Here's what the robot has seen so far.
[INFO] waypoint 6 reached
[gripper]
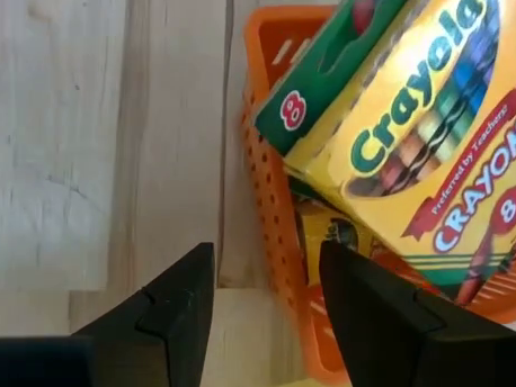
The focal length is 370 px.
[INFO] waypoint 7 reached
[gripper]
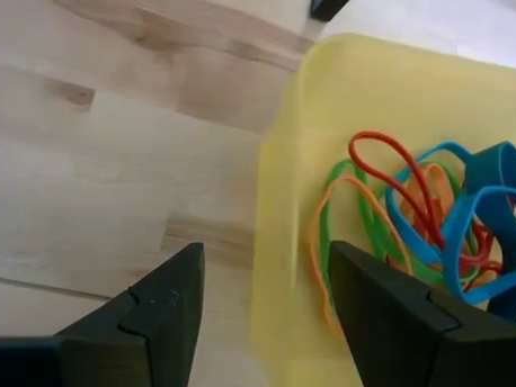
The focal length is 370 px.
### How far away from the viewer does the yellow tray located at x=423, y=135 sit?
Approximately 19.0 cm.

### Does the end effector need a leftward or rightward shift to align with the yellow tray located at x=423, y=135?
right

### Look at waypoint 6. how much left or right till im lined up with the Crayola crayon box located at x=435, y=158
It's 4.2 cm right.

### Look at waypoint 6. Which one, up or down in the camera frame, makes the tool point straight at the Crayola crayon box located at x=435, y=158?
Up, toward the Crayola crayon box located at x=435, y=158.

